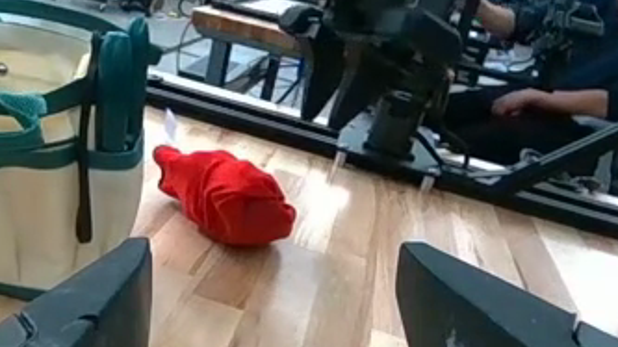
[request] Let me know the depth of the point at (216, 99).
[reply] 85.8 centimetres
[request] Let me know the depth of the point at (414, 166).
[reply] 78.4 centimetres
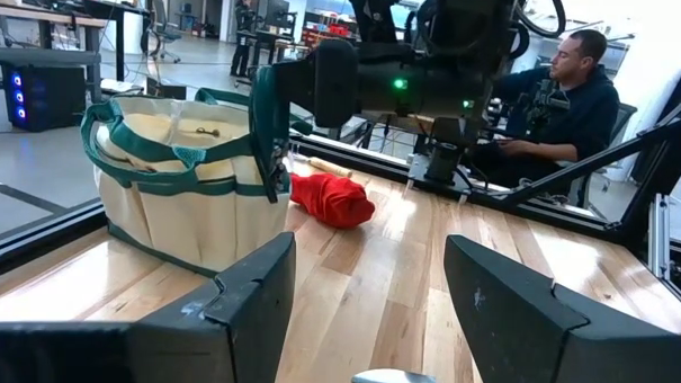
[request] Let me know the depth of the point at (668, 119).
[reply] 66.3 centimetres
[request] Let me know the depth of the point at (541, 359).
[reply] 6.4 centimetres
